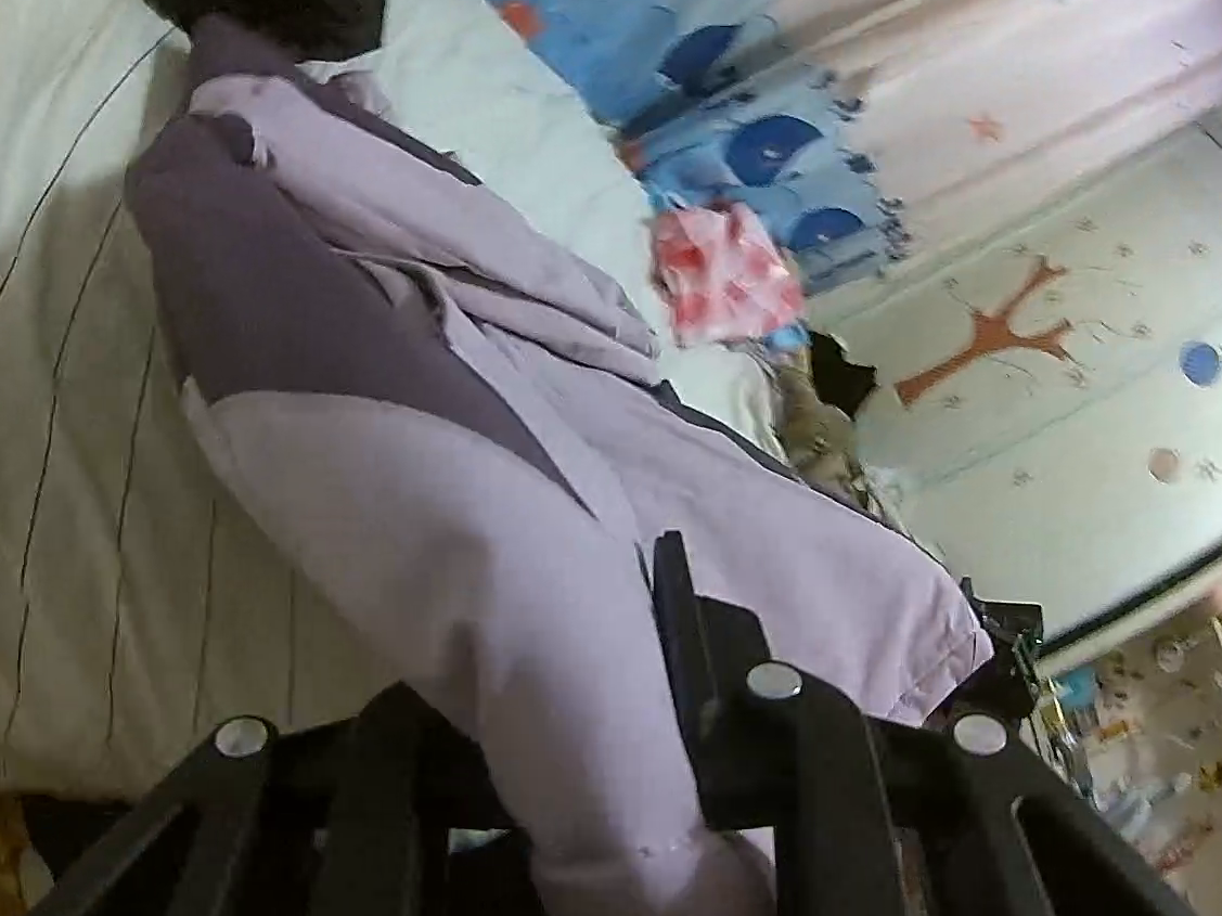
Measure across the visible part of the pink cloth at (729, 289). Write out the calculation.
True size ≈ 26.3 cm
Endpoints: (722, 210), (734, 342)
Size in the image = √((734 − 722)² + (342 − 210)²) = 133 px
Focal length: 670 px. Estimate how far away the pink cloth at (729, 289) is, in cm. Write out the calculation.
Depth = focal length × true size / size in the image = 670 × 26.3 / 133 = 132.5 cm
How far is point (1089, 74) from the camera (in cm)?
120.9
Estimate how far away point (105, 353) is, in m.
0.284
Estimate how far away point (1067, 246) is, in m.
1.604
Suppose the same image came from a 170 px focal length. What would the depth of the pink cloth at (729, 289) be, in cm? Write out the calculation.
Depth = focal length × true size / size in the image = 170 × 26.3 / 133 = 33.6 cm
